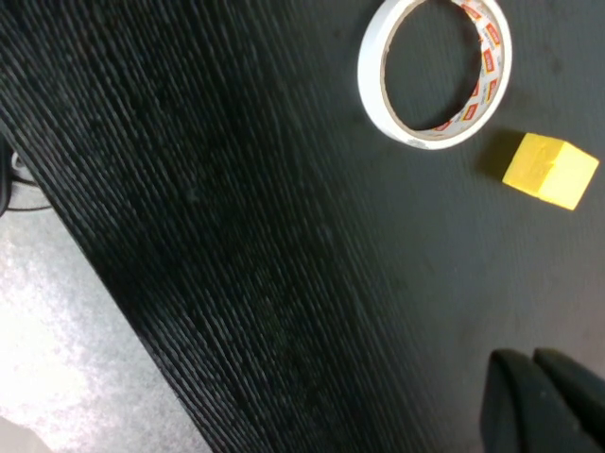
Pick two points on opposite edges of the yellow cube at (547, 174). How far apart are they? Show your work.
Physical size ≈ 4.1 cm
Opposite edges: (537, 197), (565, 140)
Size in pixels = √((565 − 537)² + (197 − 140)²) = 64 px
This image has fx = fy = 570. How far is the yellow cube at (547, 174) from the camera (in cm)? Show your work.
Distance from the camera = focal length × physical size ÷ size in pixels = 570 × 4.1 ÷ 64 = 36.5 cm
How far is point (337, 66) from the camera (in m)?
0.342
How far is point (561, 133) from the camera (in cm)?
42.9
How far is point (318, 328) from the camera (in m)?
0.395
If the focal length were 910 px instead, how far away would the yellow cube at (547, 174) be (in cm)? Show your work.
Distance from the camera = focal length × physical size ÷ size in pixels = 910 × 4.1 ÷ 64 = 58.3 cm
